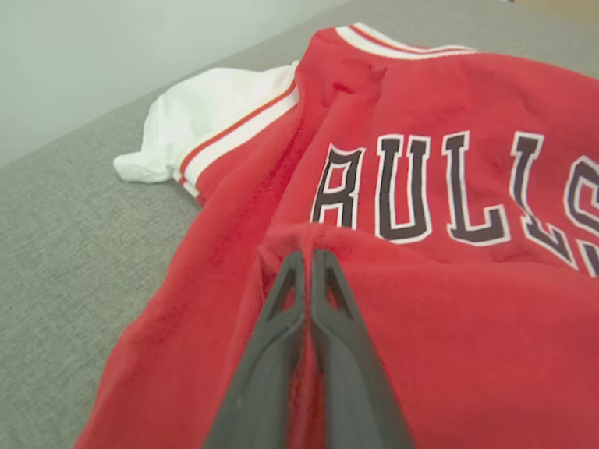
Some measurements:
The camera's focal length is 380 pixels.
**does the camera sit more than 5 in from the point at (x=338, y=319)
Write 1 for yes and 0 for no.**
0

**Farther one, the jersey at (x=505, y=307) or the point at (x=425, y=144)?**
point at (x=425, y=144)

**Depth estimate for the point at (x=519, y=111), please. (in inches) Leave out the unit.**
7.4

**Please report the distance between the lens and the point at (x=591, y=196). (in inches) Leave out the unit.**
7.1

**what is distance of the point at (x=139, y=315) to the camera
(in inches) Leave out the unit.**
5.2

